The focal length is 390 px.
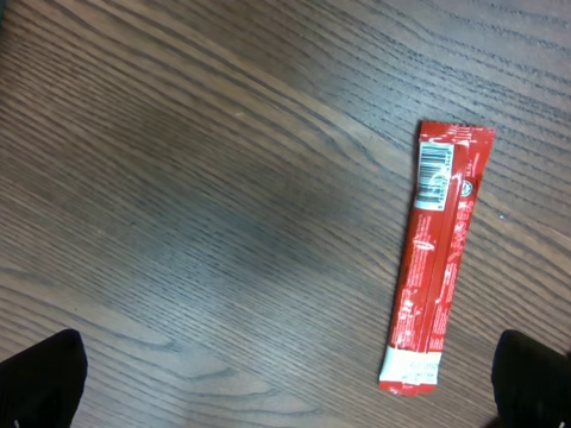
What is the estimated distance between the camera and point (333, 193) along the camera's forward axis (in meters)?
0.202

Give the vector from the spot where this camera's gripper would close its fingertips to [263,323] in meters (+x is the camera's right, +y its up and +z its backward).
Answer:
(-0.012, -0.031, -0.132)

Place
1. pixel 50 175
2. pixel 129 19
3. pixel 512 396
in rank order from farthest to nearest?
1. pixel 50 175
2. pixel 129 19
3. pixel 512 396

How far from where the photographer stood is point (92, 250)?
0.218m

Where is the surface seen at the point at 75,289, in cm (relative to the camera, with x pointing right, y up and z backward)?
(-12.4, -4.5, -22.7)

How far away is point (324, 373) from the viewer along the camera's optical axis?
236 millimetres

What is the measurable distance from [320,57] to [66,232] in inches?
6.58

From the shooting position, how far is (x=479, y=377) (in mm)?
232

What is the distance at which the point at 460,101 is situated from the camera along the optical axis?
0.187 meters

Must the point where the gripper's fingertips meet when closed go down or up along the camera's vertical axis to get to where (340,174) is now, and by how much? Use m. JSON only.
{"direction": "up", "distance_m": 0.054}

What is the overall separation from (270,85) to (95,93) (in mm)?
88

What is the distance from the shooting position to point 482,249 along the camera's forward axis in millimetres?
208

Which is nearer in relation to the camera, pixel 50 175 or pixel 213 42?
pixel 213 42

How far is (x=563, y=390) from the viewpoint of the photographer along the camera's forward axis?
0.066m

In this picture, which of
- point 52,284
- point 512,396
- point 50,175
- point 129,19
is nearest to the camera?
point 512,396

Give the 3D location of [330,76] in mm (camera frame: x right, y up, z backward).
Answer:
(21, 66, -186)

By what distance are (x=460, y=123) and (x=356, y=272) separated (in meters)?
0.094

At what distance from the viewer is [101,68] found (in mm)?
189

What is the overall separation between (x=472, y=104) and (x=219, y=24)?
12.7 cm

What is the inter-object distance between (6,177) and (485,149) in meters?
0.251

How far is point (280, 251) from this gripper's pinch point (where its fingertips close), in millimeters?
119

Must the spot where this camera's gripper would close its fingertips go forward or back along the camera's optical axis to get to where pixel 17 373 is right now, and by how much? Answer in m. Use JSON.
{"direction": "back", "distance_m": 0.021}

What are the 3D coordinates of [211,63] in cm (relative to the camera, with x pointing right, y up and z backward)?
(-3.6, 7.3, -18.6)

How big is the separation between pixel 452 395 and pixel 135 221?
0.216 m

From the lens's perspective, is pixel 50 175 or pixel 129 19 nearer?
pixel 129 19

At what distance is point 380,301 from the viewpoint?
220 millimetres
